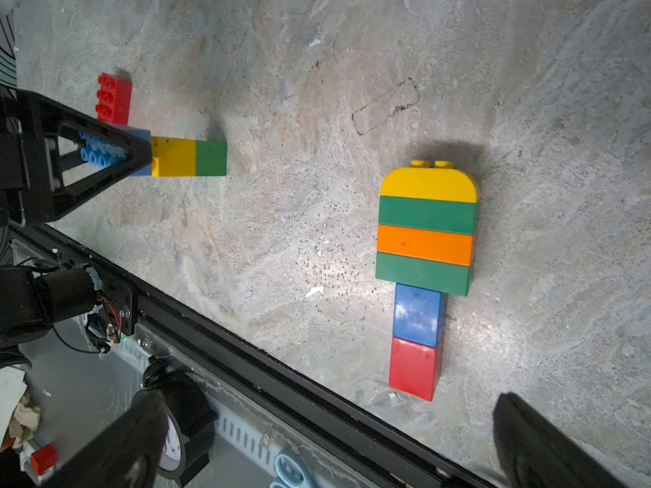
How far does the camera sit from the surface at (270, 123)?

Approximately 0.306 m

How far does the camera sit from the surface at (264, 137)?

Approximately 0.312 m

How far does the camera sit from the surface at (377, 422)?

Approximately 0.301 m

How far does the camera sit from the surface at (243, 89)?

Approximately 0.315 m

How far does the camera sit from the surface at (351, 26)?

Approximately 0.254 m

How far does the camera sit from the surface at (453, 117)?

Approximately 0.230 m

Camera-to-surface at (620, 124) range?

Approximately 0.188 m

